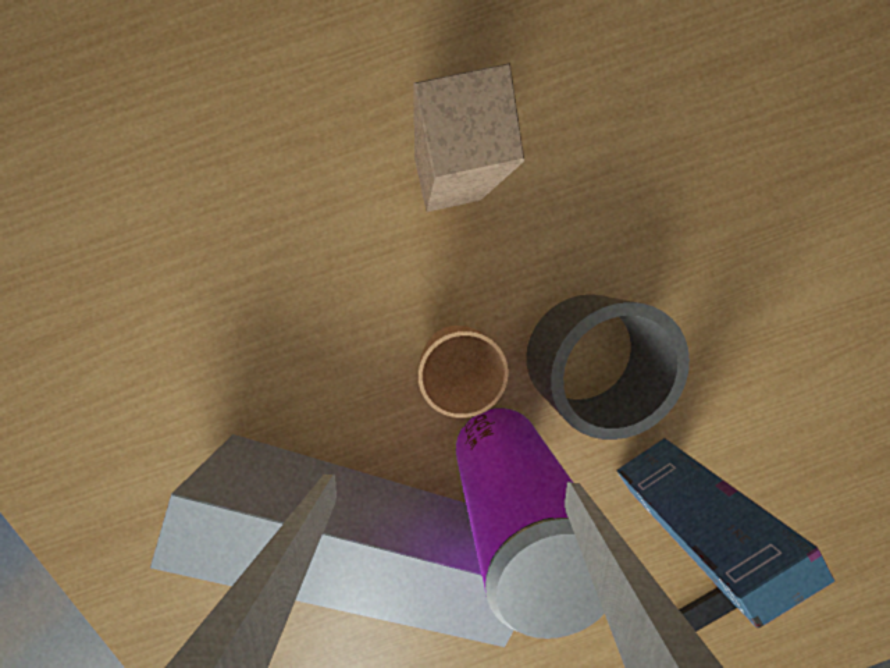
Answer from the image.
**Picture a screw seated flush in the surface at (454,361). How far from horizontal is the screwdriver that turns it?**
Approximately 90 deg.

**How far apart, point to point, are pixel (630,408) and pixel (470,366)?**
Approximately 4.6in.

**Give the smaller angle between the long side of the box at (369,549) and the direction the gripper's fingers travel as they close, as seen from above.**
Approximately 21 deg.

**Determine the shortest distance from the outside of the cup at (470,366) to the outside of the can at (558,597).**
Approximately 1.0in.

